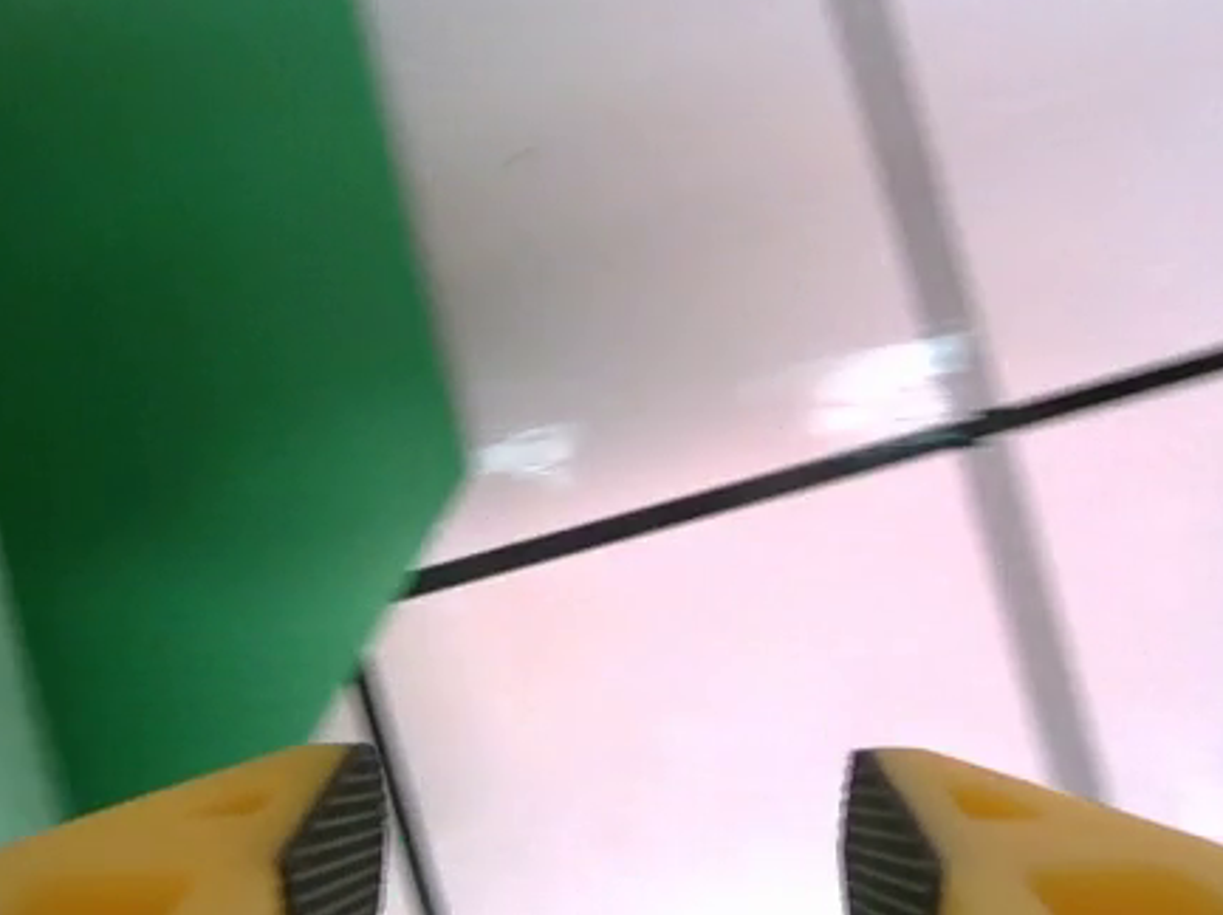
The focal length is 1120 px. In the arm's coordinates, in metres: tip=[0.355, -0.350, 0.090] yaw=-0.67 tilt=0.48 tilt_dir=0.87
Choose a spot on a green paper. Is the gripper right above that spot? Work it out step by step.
Green paper: at (122, 329)
Going straight down, the gripper lands at: (601, 623)
Error right in the image ≈ -0.074 m
Error up in the image ≈ 0.046 m
Image right, in the arm's axes = (cos(yaw), sin(yaw)) = (cos(-0.67), sin(-0.67)) = (0.784, -0.621)
Image up, in the arm's axes = (-sin(yaw), cos(yaw)) = (0.621, 0.784)
Move = error right * image right + error up * image up = -0.074 * (0.784, -0.621) + 0.046 * (0.621, 0.784) = (-0.029, 0.082) m
New position = tip + move = (0.355, -0.350) + (-0.029, 0.082) = (0.326, -0.268) m
Length of the move = sqrt((-0.029)^2 + 0.082^2) = 0.087 m
Lined up (within 0.02 m)? 0.087 >= 0.02, so no
